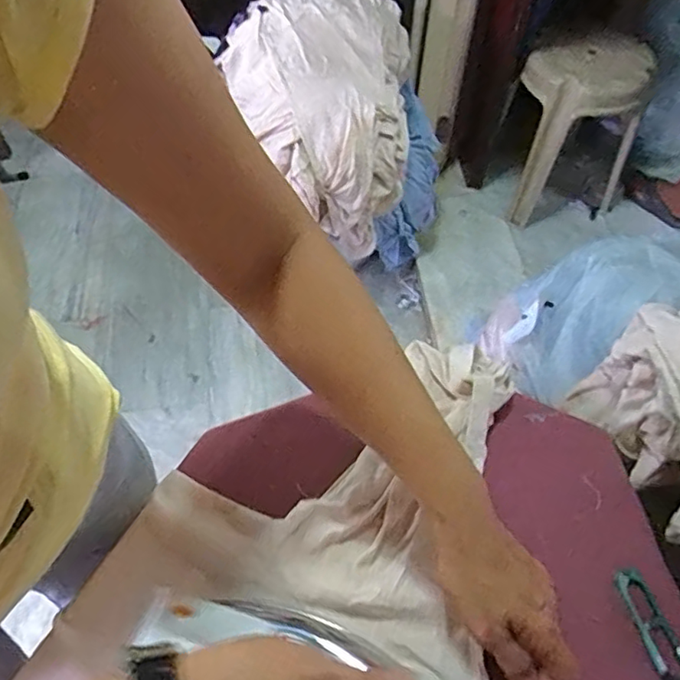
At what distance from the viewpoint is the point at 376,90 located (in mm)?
1230

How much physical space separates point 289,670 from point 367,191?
109.2 cm

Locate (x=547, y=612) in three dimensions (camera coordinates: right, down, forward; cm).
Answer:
(13.6, 17.8, 37.8)

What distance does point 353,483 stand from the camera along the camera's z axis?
48.7 cm

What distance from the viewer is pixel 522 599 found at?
14.61 inches

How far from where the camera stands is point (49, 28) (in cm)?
21.1

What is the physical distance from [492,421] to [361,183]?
85.0cm

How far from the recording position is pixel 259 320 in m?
0.380

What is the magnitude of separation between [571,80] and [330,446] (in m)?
1.277

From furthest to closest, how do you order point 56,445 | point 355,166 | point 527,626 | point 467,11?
point 467,11, point 355,166, point 56,445, point 527,626

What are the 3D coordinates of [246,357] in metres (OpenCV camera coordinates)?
(-0.248, 0.046, 1.523)

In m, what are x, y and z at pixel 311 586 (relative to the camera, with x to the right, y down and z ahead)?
(-0.022, 0.188, 0.441)

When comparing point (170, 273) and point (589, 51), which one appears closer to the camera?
point (589, 51)

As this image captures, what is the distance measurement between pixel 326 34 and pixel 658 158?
3.892 feet

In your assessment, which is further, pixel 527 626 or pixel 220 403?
pixel 220 403

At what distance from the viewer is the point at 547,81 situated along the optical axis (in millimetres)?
1430

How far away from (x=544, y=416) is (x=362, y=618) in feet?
0.777

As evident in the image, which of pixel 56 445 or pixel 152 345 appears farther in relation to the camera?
pixel 152 345

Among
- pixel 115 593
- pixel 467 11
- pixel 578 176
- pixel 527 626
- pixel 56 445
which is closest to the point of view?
pixel 527 626

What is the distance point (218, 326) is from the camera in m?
1.572

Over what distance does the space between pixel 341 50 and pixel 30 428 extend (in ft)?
3.650

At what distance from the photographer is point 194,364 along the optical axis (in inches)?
59.89

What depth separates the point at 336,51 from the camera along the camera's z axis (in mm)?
1227
